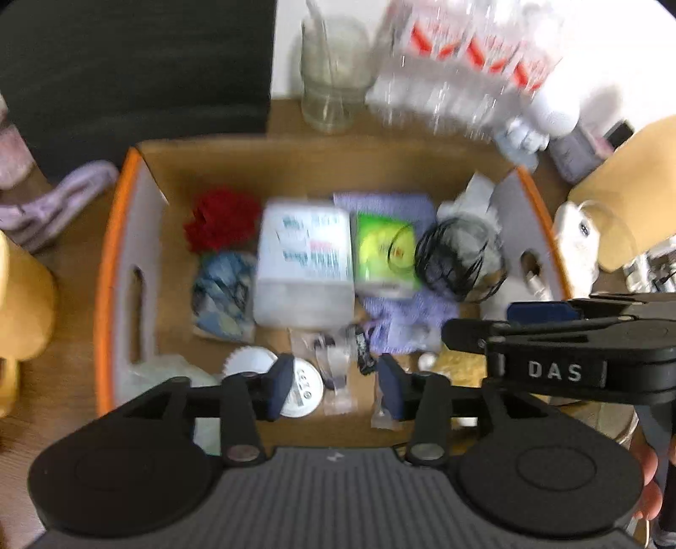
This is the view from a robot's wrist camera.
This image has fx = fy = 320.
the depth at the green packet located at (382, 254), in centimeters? Approximately 22.8 cm
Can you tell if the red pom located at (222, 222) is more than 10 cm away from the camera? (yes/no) Yes
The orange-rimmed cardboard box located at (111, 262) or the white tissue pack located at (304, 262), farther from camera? The white tissue pack
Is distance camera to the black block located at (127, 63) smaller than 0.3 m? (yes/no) Yes
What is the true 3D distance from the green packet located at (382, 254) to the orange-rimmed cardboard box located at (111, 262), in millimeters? Approximately 182 mm
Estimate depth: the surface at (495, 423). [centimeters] Approximately 6.6 cm
